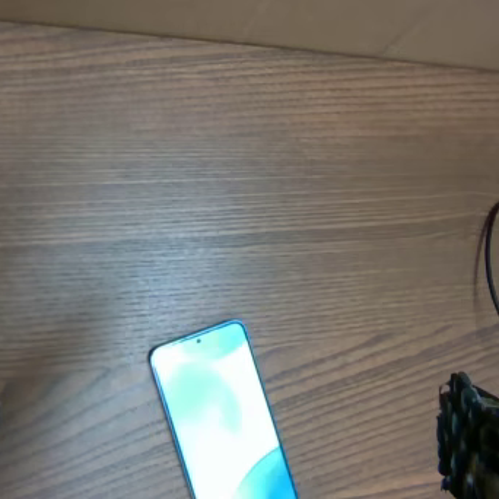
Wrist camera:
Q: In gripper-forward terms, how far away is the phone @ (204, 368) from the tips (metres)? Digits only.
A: 0.199
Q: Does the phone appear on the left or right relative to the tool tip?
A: left
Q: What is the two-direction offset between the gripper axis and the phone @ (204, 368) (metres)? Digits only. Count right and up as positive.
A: -0.011, -0.167
